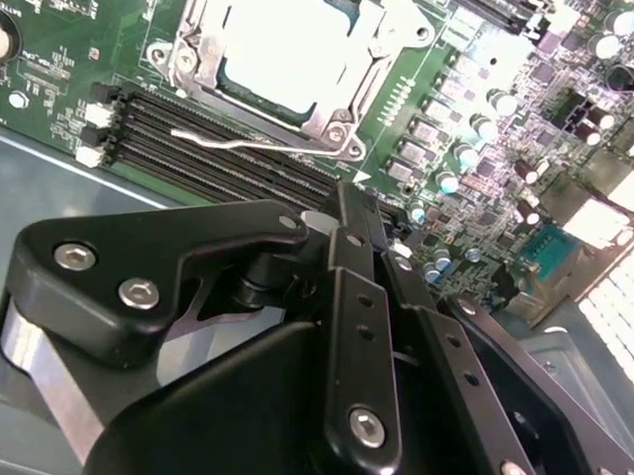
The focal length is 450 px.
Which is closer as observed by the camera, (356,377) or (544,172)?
(356,377)

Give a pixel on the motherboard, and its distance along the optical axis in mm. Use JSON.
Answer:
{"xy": [57, 72], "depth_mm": 192}

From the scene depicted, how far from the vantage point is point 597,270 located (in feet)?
0.64

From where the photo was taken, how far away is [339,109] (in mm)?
192

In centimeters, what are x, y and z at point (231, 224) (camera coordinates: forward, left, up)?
(9.9, 1.9, 0.3)

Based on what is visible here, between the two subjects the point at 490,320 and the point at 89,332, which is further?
the point at 490,320

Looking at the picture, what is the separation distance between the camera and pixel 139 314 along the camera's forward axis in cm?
6.7

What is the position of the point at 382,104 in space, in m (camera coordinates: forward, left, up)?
(0.194, -0.028, 0.058)

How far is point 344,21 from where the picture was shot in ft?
0.56

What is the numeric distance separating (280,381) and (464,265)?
0.601 feet

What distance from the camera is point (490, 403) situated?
7.9 centimetres

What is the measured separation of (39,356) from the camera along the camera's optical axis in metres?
0.07

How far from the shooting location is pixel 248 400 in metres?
0.07

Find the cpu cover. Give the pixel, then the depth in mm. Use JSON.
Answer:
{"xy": [332, 110], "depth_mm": 189}

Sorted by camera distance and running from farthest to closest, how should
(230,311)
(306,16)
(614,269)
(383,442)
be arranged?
(614,269) → (306,16) → (230,311) → (383,442)

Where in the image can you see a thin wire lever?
[257,145]

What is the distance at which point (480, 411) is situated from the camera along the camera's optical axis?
0.07 metres

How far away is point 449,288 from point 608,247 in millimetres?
78

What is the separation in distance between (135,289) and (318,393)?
3.3 cm

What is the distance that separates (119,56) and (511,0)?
15.9 cm
